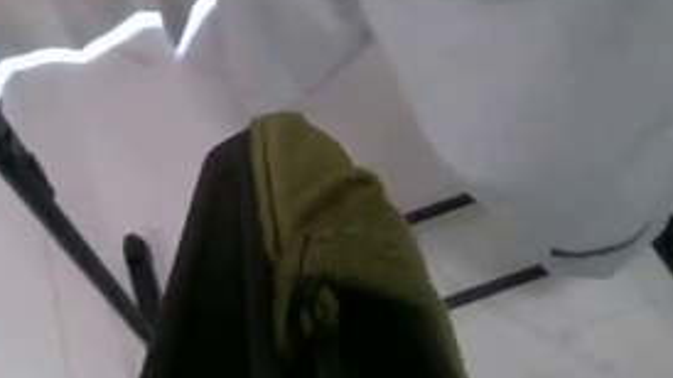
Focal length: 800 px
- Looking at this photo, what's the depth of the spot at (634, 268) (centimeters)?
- 119.4 cm
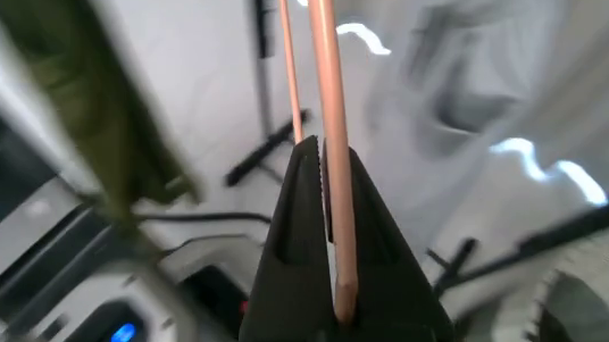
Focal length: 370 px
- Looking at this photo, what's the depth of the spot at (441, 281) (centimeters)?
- 111.5 cm
